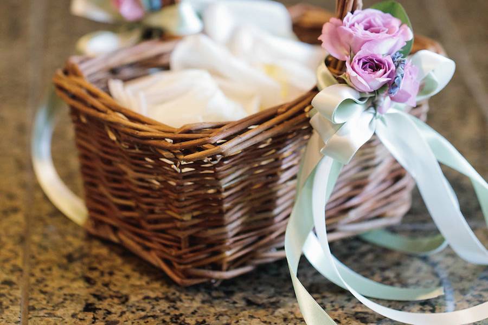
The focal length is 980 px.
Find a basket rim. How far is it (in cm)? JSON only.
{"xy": [166, 133], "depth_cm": 59.5}
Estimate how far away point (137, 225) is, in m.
0.676
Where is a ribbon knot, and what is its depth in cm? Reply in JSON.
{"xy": [357, 110], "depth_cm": 59.4}
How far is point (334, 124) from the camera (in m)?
0.592
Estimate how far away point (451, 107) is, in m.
0.891
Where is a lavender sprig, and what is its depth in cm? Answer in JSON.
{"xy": [399, 73], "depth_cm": 58.5}
